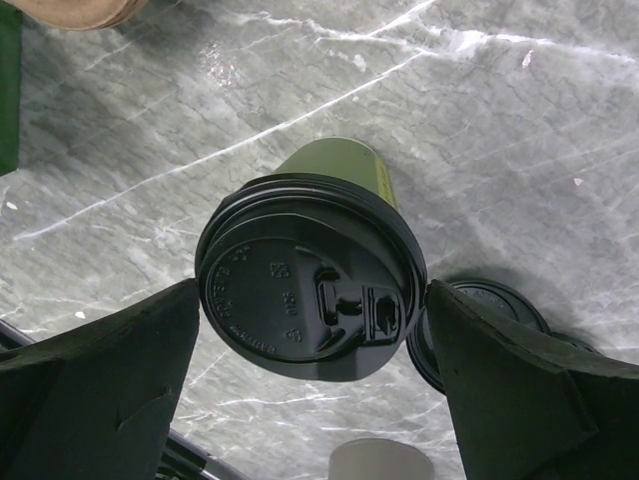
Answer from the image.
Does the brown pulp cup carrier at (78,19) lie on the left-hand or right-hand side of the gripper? left
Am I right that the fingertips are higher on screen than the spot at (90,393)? yes
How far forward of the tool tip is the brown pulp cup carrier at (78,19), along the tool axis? 8.8 cm
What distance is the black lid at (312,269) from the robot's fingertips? 1.7 cm
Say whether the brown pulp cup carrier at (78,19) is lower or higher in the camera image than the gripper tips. higher
